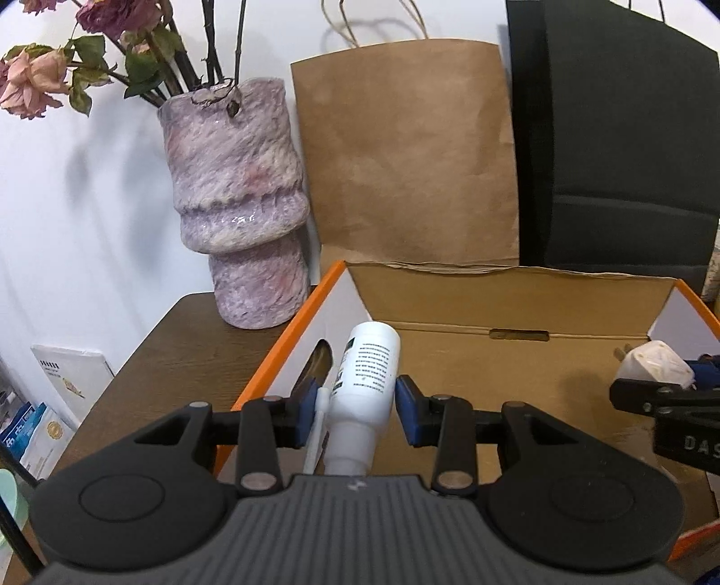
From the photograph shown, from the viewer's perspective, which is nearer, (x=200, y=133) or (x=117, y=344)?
(x=200, y=133)

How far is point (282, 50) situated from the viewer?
0.29 m

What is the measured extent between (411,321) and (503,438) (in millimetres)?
222

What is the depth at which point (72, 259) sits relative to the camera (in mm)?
467

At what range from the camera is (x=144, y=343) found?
337 mm

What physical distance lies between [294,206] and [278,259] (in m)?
0.06

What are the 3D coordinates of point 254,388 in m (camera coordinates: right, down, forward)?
(-0.053, 0.045, 0.163)

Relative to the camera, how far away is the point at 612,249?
24.7 cm

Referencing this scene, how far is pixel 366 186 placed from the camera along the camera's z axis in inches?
11.94

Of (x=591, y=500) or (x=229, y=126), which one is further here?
(x=229, y=126)

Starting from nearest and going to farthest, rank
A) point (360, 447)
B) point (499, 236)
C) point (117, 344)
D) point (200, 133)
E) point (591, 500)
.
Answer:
point (591, 500)
point (360, 447)
point (200, 133)
point (499, 236)
point (117, 344)

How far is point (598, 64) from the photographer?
17.1 centimetres

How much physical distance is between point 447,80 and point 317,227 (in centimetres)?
20.8

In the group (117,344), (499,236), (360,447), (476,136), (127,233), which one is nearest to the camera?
(360,447)

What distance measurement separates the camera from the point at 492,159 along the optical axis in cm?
27.1

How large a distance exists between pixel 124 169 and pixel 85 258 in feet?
0.71

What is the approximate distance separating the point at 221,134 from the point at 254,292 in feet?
0.50

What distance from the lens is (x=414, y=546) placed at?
42mm

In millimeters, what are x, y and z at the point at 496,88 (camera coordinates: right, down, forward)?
(128, -196, 245)

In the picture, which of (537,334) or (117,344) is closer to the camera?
(537,334)

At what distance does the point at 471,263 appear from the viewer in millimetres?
310

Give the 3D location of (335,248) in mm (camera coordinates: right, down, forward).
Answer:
(-23, -55, 349)

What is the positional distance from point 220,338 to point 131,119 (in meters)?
0.34
